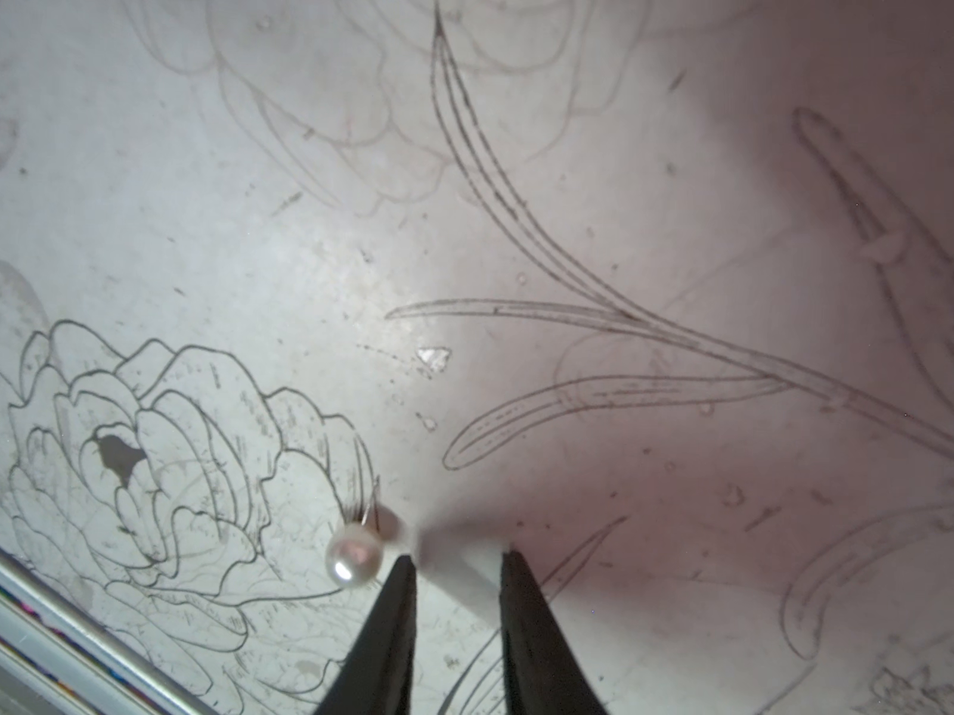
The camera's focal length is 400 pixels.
- sensor-to-small pale bead distance: 10 centimeters
